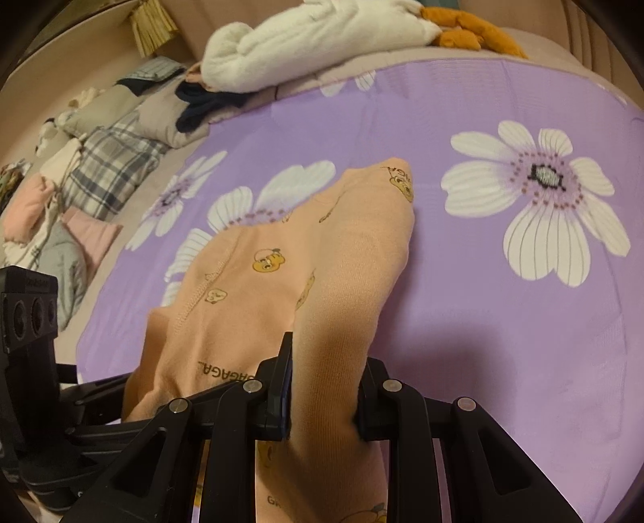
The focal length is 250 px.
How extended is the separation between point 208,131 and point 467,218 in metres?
0.673

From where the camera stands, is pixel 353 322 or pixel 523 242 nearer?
pixel 353 322

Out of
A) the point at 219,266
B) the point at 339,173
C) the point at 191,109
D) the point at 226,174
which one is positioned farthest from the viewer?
the point at 191,109

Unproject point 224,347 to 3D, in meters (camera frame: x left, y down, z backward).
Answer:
(0.054, 0.039, -0.128)

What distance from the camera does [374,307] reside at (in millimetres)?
95

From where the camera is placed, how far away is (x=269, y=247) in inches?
7.19

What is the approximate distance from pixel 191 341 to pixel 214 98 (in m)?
0.616

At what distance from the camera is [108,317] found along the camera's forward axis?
280mm

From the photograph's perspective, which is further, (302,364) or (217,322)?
(217,322)

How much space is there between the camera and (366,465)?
7.3 cm

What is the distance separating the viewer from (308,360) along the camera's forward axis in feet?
0.284

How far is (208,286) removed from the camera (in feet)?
0.477

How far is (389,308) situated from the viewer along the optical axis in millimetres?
157

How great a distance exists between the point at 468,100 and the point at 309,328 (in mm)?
394

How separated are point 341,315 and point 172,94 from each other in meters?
0.964

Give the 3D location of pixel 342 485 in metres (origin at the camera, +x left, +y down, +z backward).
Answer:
(-0.008, 0.077, -0.067)

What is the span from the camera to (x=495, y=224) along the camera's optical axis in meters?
0.161
